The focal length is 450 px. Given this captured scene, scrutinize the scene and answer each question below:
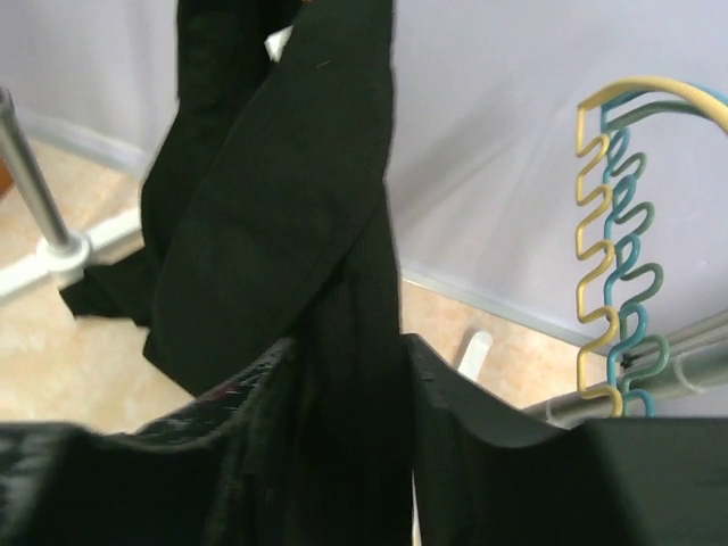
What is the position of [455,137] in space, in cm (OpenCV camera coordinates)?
(10.3, -15.7, 50.1)

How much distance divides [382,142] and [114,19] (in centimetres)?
48.8

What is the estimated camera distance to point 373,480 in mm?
140

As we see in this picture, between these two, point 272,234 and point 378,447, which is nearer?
point 378,447

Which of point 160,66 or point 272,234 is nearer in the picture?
point 272,234

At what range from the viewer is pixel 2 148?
363 millimetres

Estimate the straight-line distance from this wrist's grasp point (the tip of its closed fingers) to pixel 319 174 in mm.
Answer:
59

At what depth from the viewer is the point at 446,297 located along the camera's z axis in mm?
686

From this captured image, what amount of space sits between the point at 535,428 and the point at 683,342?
2.371ft

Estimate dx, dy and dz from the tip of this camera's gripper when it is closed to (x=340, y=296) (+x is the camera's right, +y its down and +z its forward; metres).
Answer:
(-0.004, -0.014, 0.001)

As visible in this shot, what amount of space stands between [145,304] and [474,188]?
42.2cm

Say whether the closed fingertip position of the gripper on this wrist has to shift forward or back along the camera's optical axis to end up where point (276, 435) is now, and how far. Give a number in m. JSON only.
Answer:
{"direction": "back", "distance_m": 0.053}

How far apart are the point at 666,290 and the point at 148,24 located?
0.732 metres

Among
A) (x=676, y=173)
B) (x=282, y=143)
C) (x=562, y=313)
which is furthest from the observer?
(x=562, y=313)

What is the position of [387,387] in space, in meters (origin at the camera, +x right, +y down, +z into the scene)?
(0.007, 0.035, 0.140)

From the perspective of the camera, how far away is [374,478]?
140 millimetres

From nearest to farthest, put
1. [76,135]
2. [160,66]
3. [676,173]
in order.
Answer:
[676,173] → [160,66] → [76,135]

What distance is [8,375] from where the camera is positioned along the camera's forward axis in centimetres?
47.1

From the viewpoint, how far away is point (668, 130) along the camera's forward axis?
0.431m

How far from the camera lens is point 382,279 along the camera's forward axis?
15.0cm

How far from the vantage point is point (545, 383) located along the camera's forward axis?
66.2 centimetres

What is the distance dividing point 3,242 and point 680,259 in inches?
33.20

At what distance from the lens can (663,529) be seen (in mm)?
30

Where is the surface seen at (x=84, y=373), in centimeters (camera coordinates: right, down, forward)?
(-31.2, 10.8, 49.3)

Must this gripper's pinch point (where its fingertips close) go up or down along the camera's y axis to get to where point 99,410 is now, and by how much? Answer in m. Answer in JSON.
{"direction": "down", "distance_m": 0.125}

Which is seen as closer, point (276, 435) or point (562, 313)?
point (276, 435)

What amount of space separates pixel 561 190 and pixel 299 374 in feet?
1.579
